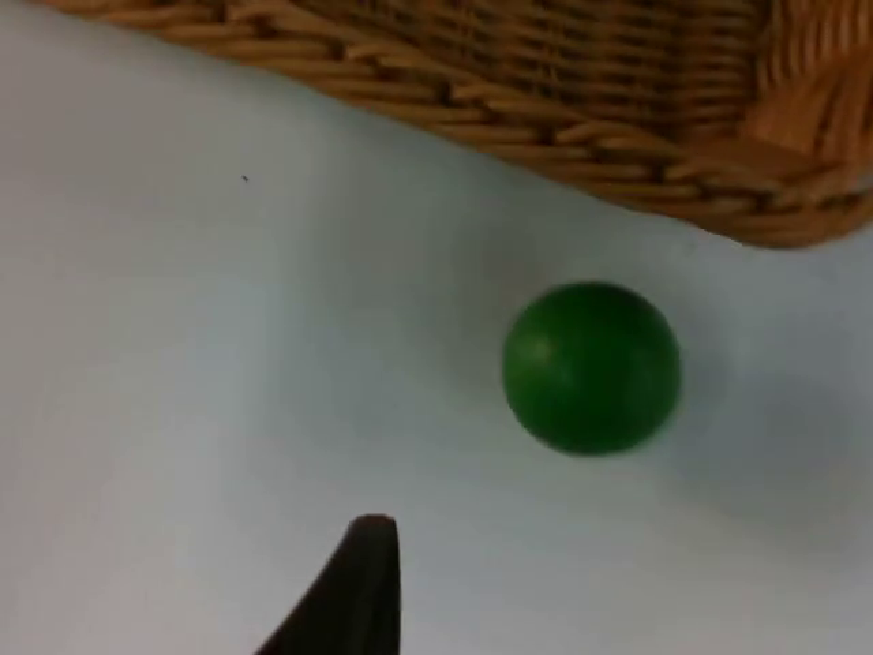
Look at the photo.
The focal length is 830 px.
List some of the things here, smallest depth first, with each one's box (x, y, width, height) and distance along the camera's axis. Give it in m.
green ball: [502, 282, 179, 174]; 0.195 m
brown wicker basket: [37, 0, 836, 247]; 0.219 m

